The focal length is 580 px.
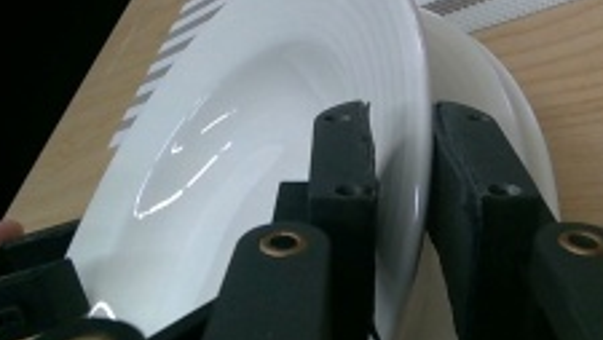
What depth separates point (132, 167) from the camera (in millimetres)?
253

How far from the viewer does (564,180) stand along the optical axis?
161 mm

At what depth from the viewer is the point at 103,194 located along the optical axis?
0.256m

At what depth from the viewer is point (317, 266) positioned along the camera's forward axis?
2.66 inches

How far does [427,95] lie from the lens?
0.301 feet

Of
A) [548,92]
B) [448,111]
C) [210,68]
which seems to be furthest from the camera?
[210,68]

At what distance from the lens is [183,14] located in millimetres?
512

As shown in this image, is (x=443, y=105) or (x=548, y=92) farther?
(x=548, y=92)

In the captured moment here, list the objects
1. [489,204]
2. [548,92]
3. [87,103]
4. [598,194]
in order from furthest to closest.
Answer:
[87,103] > [548,92] > [598,194] > [489,204]

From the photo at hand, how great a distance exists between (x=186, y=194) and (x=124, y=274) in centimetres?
3.9

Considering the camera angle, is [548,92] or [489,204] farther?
[548,92]

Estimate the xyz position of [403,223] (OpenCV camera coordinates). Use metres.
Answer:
(0.015, 0.008, 0.087)

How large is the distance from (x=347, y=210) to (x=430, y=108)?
26mm

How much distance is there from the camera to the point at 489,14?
0.713 feet

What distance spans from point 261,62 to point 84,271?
111mm

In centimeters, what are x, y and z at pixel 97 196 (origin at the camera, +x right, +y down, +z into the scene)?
(-8.6, 1.1, 25.7)

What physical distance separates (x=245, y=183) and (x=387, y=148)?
0.430 feet

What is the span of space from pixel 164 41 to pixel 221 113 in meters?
0.309

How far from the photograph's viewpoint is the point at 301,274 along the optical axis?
66mm

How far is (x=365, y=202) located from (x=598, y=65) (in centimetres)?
13.0

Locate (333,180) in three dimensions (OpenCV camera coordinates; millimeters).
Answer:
(4, 1, 79)

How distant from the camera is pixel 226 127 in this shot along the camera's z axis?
233 millimetres
